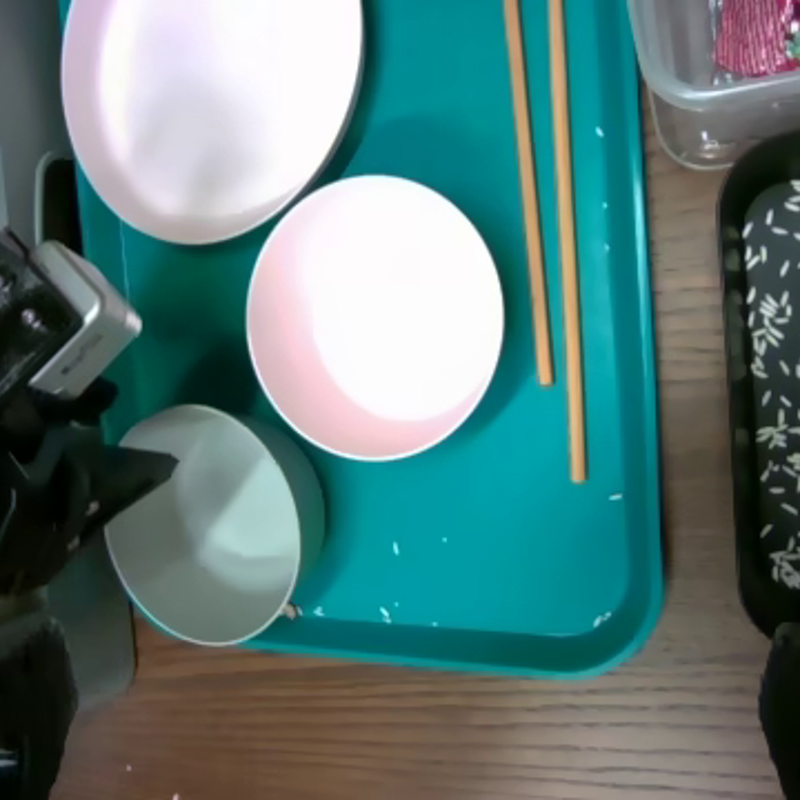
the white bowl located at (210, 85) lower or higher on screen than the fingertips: higher
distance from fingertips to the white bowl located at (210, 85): 361 millimetres
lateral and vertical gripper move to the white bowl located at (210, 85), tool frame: left by 109 millimetres, up by 63 millimetres
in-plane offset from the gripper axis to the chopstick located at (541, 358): right by 55 millimetres, down by 47 millimetres
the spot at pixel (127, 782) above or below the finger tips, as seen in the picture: below
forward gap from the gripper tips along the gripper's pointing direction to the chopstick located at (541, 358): 228 millimetres
